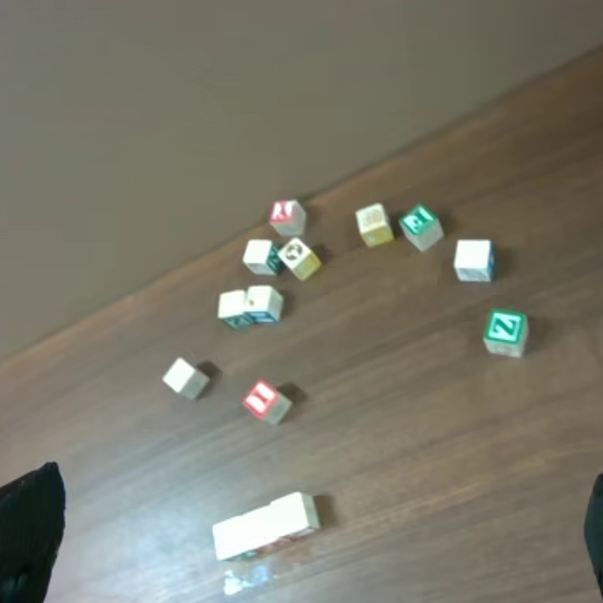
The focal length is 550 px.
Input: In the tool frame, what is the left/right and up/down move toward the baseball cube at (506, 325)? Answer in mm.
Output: 155 right, then 144 down
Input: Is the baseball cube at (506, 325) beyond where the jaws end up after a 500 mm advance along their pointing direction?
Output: nope
